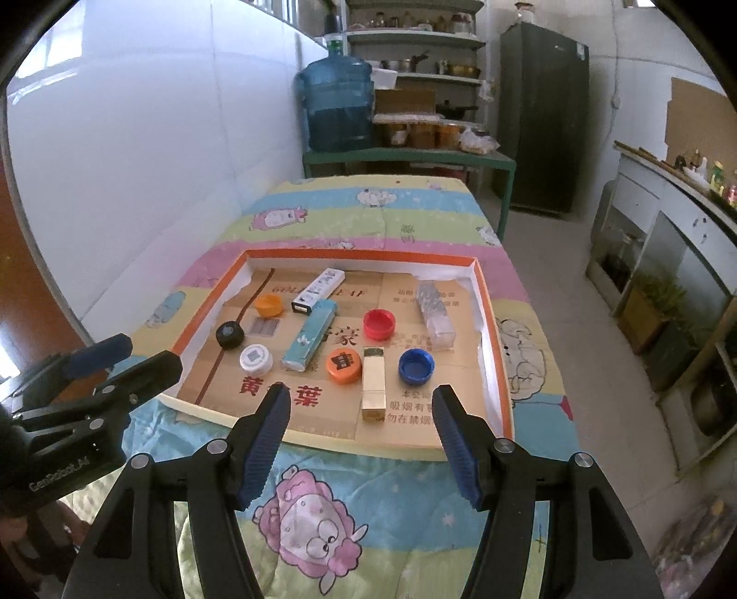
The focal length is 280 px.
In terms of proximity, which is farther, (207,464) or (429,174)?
(429,174)

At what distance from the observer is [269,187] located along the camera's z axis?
691 millimetres

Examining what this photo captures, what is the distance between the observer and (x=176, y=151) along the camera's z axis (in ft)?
1.07

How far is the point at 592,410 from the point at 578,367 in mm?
181

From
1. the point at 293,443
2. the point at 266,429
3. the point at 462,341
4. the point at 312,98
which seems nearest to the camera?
the point at 266,429

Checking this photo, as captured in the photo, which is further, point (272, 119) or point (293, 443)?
point (272, 119)

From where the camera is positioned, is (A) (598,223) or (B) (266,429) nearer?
(B) (266,429)

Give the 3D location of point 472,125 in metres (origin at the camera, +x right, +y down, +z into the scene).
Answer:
(0.777, -1.357, 1.588)

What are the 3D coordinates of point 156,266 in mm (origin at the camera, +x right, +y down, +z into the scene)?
(-304, -72, 332)

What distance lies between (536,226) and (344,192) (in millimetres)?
1606

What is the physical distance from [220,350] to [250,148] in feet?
1.78

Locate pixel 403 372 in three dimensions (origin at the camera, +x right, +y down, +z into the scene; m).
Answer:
(0.032, 0.047, 0.225)

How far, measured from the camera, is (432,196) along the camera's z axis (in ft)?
1.82

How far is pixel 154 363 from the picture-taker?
0.11 m

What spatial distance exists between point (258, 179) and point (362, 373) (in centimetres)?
60.9

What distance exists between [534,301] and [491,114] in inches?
58.20

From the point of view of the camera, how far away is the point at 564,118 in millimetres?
1229

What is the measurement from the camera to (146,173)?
0.911 feet

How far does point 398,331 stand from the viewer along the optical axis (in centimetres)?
27.3

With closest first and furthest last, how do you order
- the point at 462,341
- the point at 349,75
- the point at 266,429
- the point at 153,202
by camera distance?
1. the point at 266,429
2. the point at 462,341
3. the point at 153,202
4. the point at 349,75

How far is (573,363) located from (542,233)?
1079 mm

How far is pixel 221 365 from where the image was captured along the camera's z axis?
25.2 centimetres

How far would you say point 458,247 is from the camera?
1.296ft
